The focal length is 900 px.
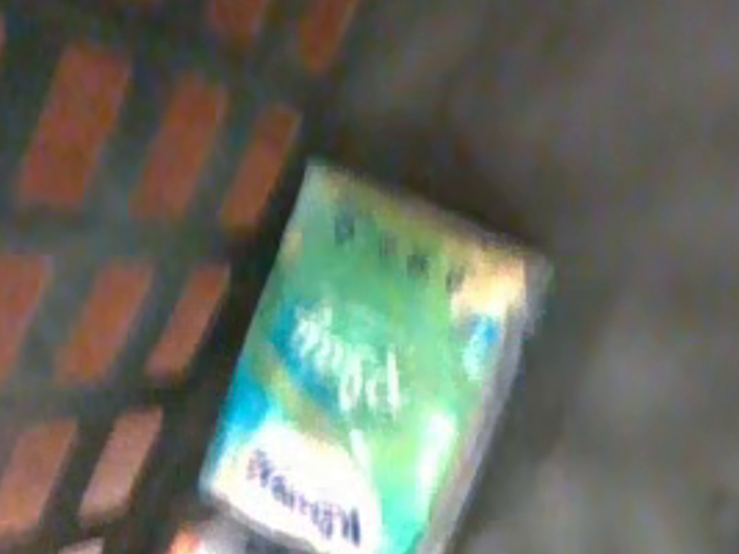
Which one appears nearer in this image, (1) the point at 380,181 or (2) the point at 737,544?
(2) the point at 737,544

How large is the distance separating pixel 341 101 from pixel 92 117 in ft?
0.197

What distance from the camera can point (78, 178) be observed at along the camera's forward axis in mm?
162

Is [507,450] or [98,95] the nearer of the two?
[98,95]

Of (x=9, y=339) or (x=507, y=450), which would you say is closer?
(x=9, y=339)

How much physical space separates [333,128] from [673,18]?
77 mm

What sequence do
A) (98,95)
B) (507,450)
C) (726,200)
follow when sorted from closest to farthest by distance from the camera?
1. (98,95)
2. (726,200)
3. (507,450)

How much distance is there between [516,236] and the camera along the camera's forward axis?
0.645 ft

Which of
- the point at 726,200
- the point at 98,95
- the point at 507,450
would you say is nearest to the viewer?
the point at 98,95

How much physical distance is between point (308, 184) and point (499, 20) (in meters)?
0.055

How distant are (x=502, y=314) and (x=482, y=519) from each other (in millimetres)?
58

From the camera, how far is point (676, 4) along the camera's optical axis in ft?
0.591

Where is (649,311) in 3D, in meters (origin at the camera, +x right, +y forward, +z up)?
(0.059, 0.185, -0.007)

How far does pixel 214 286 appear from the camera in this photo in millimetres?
203

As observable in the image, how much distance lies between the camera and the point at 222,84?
175 millimetres

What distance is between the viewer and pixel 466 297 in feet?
0.558

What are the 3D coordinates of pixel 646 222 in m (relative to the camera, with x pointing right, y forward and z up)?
(0.058, 0.184, 0.012)

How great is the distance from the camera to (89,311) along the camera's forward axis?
7.08 inches

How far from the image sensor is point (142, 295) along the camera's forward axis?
187mm

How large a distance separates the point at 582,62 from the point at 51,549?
154 millimetres

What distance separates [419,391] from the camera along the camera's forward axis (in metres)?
0.175

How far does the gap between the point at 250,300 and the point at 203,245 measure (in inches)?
1.00

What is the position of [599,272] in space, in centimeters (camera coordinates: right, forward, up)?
(4.9, 18.9, 0.1)
